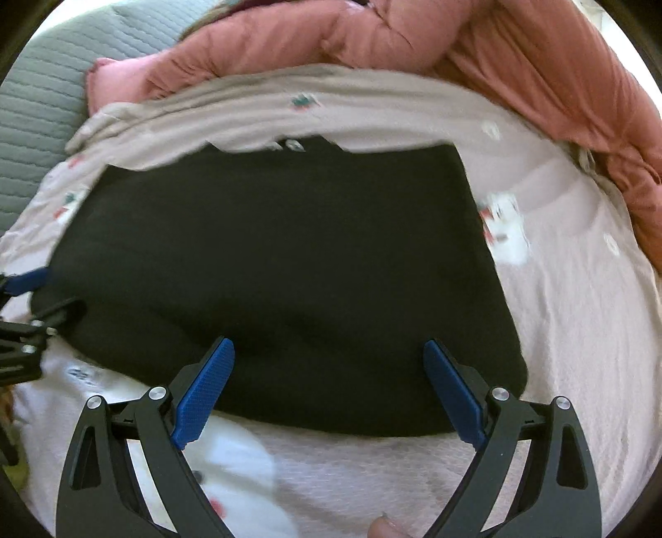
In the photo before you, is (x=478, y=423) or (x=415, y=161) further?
(x=415, y=161)

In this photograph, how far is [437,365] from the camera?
9.4 cm

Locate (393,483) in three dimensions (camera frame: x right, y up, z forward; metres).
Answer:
(0.029, -0.097, 0.084)

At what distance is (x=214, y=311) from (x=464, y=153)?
0.290 m

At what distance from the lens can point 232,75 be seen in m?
0.353

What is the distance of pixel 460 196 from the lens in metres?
0.160

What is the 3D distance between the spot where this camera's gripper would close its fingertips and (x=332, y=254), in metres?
0.047

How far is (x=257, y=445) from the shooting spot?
0.315 ft

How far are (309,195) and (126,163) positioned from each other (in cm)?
32.7

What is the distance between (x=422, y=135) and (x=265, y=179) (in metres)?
0.189

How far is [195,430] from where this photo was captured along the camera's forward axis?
0.064 m

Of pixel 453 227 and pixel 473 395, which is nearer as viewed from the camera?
pixel 473 395

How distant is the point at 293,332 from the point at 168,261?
9.2 centimetres

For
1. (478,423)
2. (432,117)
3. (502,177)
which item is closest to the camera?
(478,423)

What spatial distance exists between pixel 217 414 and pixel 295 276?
0.083 meters

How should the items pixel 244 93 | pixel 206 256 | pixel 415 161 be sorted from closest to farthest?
pixel 206 256, pixel 415 161, pixel 244 93

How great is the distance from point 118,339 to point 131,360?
0.018 metres

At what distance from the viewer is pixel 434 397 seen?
0.325 feet

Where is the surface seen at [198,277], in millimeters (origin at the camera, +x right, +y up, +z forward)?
(-73, -2, 129)

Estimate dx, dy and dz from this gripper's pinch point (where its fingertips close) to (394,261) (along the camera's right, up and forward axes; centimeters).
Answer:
(3.4, 4.3, 0.6)

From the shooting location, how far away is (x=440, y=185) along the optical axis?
167 mm

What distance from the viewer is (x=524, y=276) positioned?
0.497 feet

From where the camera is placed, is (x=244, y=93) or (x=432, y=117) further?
(x=244, y=93)

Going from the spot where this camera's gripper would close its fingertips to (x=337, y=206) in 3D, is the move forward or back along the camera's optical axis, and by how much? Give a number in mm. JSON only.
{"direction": "forward", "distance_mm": 30}

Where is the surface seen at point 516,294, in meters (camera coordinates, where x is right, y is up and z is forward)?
(0.132, -0.015, 0.143)

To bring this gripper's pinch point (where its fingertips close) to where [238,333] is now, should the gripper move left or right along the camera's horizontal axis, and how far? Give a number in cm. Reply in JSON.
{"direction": "left", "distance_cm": 4.5}

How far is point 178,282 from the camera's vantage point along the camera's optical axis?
0.126 meters
